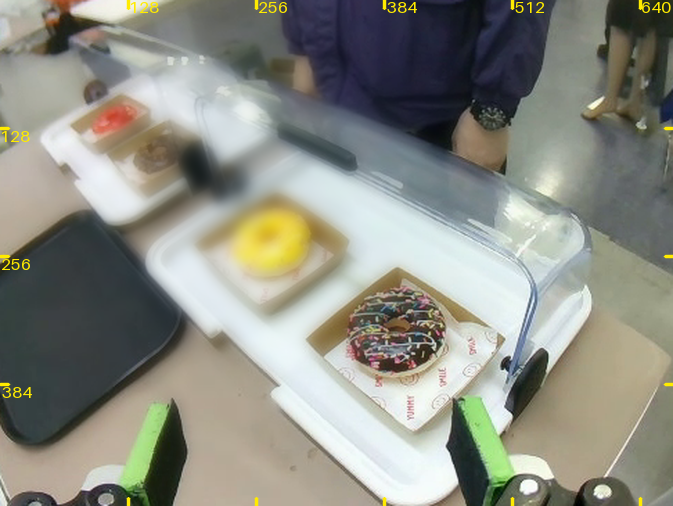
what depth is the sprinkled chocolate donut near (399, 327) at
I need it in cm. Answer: 45.8 centimeters.
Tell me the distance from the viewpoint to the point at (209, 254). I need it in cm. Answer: 60.0 centimeters.
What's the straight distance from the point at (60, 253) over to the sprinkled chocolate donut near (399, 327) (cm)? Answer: 51.0 centimeters.
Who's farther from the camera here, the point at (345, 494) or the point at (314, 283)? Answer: The point at (314, 283).
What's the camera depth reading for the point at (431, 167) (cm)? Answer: 39.3 centimeters.
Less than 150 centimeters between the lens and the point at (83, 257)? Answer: Yep.
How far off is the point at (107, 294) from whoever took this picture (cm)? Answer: 59.0 centimeters.
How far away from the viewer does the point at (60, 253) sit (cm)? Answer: 65.8 centimeters.
